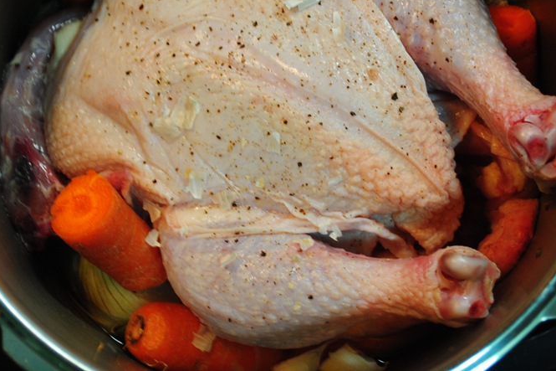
need width of the whole carrot piece at pixel (107,232)
(1) 11.7 cm
(2) 2.4 cm
(3) 5.3 cm
(4) 1.1 cm
2
Please report the distance between the lens and the whole carrot piece at pixel (107,232).
(1) 32.7 cm
(2) 15.2 cm
1
